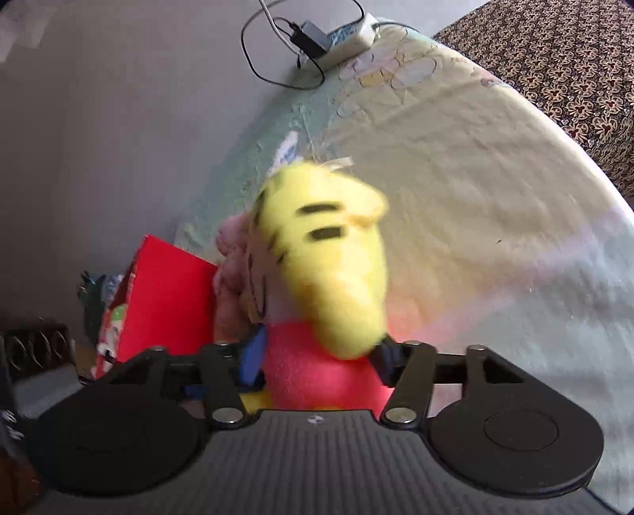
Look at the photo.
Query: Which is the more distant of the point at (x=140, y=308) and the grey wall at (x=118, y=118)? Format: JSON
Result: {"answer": "grey wall at (x=118, y=118)"}
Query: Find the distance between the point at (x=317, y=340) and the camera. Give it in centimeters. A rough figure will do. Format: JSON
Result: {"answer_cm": 11}
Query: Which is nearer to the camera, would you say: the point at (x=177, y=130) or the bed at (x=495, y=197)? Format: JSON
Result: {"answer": "bed at (x=495, y=197)"}
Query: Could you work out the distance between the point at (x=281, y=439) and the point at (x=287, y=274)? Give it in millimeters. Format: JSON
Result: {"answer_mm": 75}
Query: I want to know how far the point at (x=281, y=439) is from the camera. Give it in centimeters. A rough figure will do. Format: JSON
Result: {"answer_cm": 5}
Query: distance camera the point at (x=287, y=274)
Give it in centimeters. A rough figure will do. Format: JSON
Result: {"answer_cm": 12}
